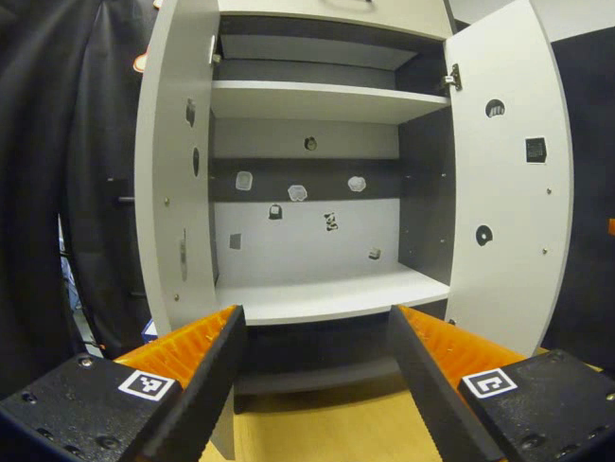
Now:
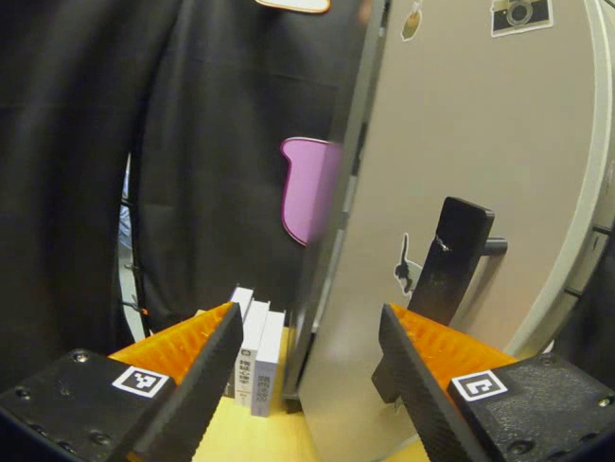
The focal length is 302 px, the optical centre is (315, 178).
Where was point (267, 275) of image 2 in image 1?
hidden
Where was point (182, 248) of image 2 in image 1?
[117, 289]
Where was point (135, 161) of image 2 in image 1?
[64, 219]
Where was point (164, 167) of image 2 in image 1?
[87, 221]
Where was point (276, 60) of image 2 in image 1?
hidden
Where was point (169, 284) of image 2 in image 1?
[114, 318]
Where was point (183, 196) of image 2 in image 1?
[107, 244]
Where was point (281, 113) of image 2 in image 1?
hidden
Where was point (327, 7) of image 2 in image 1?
hidden
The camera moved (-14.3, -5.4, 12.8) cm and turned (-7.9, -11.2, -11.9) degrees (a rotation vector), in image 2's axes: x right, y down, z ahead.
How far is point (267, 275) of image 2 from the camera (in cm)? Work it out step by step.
In image 1: hidden, so can't triangulate
Depth ≈ 79.1 cm
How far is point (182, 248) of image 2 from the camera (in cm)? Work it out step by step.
In image 1: (117, 289)
Lens distortion: too large to triangulate
Depth ≈ 72.2 cm
